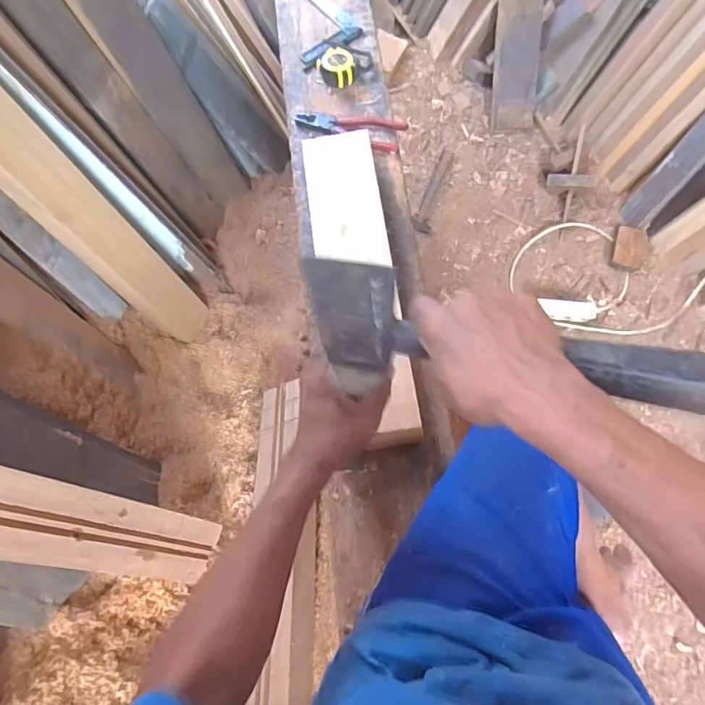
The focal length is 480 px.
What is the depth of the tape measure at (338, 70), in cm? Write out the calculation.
Opposite edges: (338, 46), (338, 89)
Physical size parallel to the image plane ≈ 7.5 cm
Size in pixels = 89 − 46 = 43 px
Depth = focal length × physical size / size in pixels = 480 × 7.5 / 43 = 83.7 cm
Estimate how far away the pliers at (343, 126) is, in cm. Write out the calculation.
Opposite edges: (295, 114), (406, 131)
Physical size parallel to the image plane ≈ 19.1 cm
Size in pixels = √((406 − 295)² + (131 − 114)²) = 112 px
Depth = focal length × physical size / size in pixels = 480 × 19.1 / 112 = 81.9 cm
